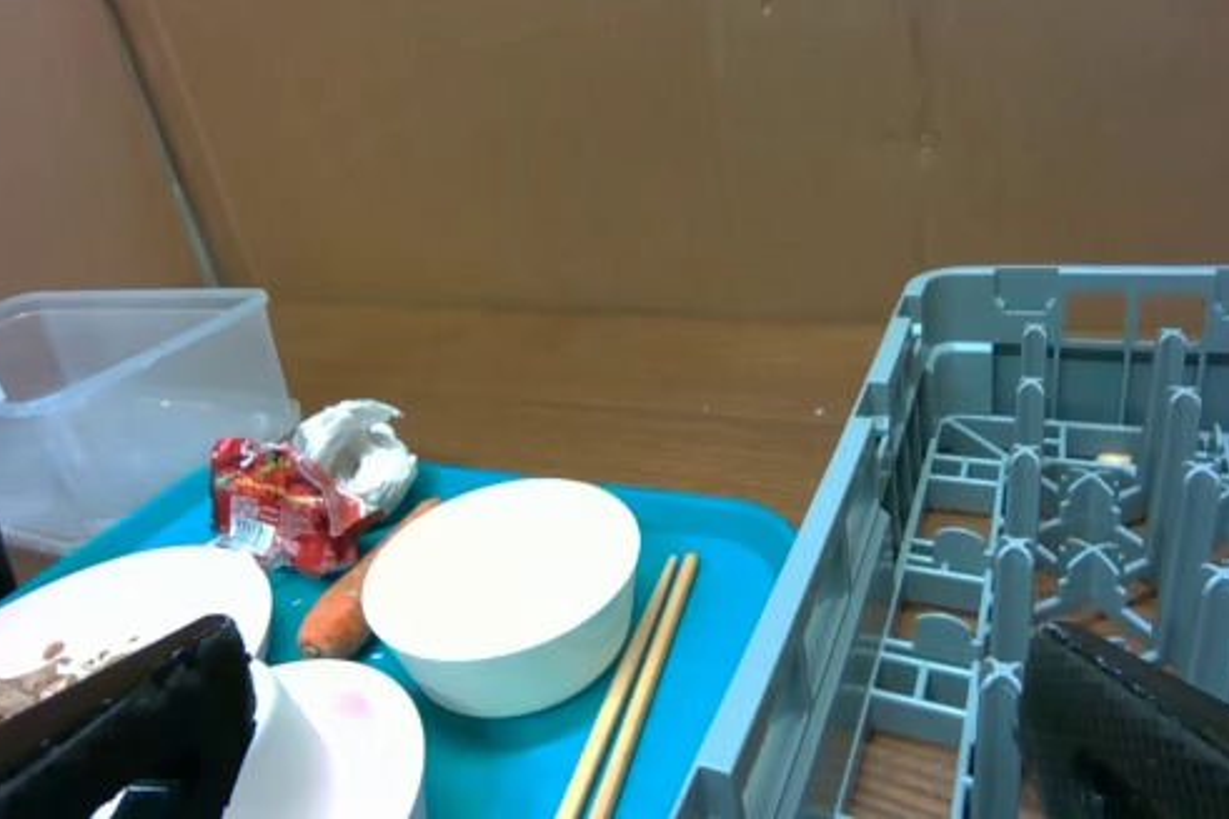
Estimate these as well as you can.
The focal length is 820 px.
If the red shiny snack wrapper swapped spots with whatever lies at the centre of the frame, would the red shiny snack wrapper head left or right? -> right
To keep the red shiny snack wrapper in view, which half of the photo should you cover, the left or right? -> right
